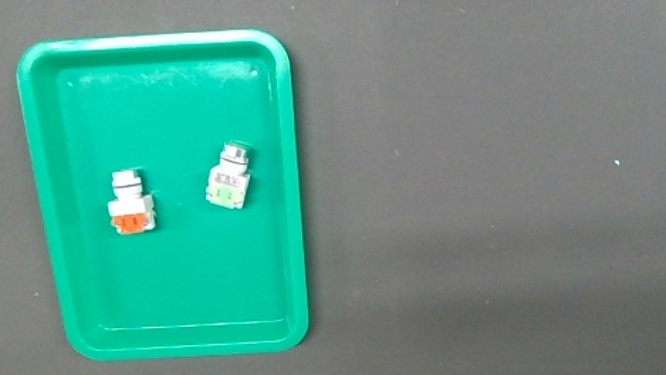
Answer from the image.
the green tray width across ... 0.261 meters
